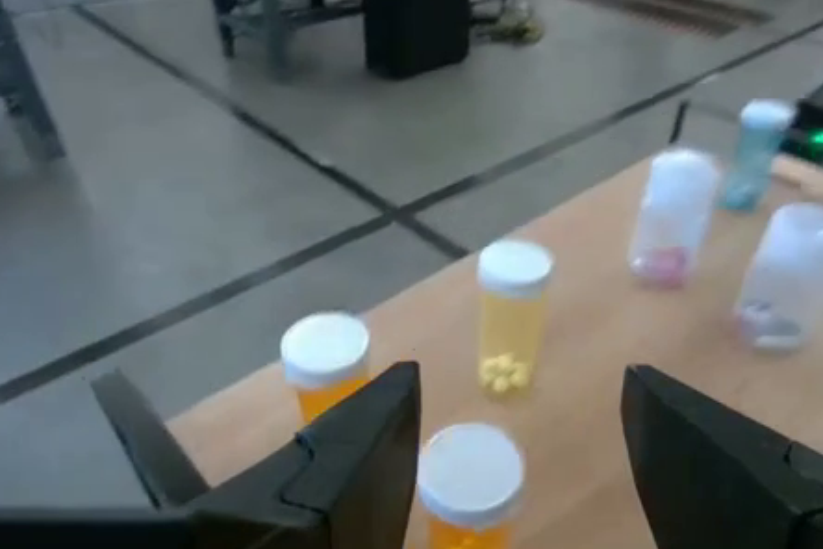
How wide is the white cap at (323,340) where the fingers would close on it? A rough figure will do. Answer in a sentence.
=> It measures about 3 cm.
is the pale yellow bottle at (514,258) thinner than 1 cm across
True or false?
=> false
